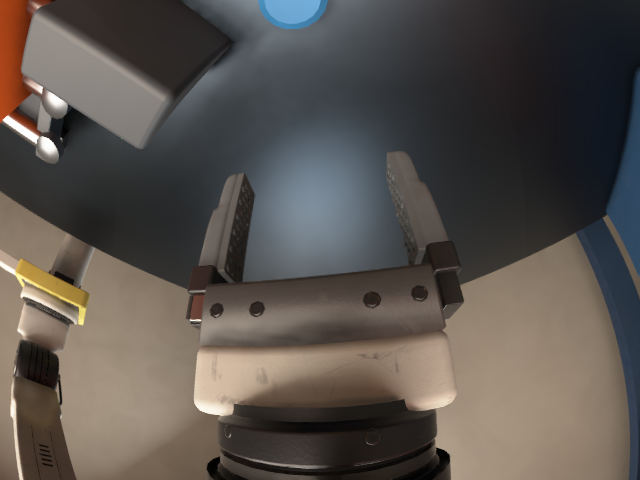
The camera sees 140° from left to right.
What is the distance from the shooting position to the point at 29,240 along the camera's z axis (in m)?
1.25

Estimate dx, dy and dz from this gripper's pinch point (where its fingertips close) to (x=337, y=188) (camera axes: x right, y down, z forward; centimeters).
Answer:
(2.6, -3.9, 23.4)

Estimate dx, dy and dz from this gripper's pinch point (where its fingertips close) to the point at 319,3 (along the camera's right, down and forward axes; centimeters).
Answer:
(0.1, -15.2, 2.0)

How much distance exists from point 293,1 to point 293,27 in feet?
0.08

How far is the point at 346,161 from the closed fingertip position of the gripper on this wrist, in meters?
0.21

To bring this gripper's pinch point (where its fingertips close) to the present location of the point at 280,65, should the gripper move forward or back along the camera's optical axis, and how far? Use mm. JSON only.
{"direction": "forward", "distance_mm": 88}

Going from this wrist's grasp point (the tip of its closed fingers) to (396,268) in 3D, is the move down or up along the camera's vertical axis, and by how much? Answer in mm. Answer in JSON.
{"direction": "down", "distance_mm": 41}

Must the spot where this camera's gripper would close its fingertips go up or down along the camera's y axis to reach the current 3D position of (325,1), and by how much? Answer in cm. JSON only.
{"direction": "up", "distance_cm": 15.6}

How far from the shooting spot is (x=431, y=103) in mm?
248

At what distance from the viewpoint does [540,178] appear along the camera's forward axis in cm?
33.2

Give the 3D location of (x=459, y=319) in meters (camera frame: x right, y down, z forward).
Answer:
(0.886, 0.505, 1.449)

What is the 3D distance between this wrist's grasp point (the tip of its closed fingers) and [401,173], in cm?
4.2

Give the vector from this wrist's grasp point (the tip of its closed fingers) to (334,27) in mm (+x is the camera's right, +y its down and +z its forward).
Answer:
(15, -161, 57)

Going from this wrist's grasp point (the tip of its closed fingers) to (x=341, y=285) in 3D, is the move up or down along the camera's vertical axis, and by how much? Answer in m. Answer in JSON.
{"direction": "down", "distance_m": 0.045}

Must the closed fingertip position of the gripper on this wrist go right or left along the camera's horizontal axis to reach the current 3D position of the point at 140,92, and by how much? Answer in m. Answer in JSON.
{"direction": "left", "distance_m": 0.092}

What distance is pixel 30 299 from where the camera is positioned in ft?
0.79

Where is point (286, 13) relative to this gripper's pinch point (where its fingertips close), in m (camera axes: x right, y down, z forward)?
(-0.025, -0.147, 0.026)

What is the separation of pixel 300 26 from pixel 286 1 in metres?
0.03

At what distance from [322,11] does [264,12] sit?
4.7cm

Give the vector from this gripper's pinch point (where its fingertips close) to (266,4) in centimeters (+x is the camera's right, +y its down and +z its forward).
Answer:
(-4.0, -15.2, 1.7)
